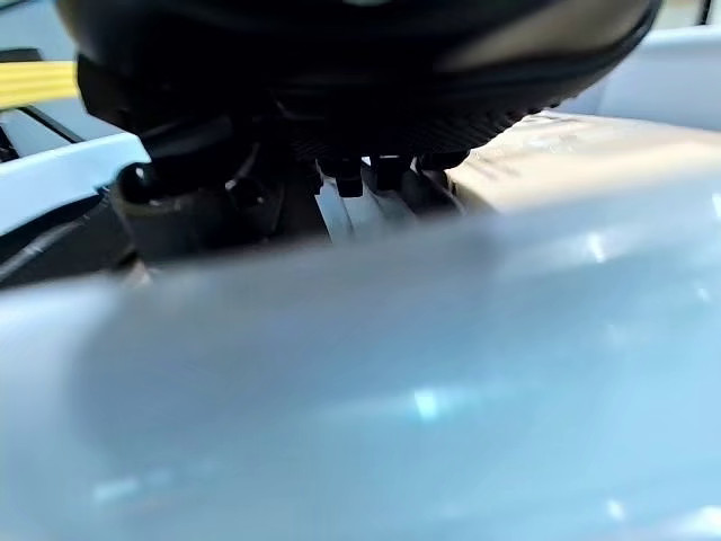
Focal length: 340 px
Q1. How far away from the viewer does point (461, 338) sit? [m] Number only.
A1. 0.075

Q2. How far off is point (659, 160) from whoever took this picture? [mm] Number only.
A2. 150

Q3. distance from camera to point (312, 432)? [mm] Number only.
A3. 79

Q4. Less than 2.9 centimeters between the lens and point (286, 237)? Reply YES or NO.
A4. NO

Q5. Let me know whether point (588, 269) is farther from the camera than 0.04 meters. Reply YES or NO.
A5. YES

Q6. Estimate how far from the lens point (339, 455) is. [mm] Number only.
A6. 84

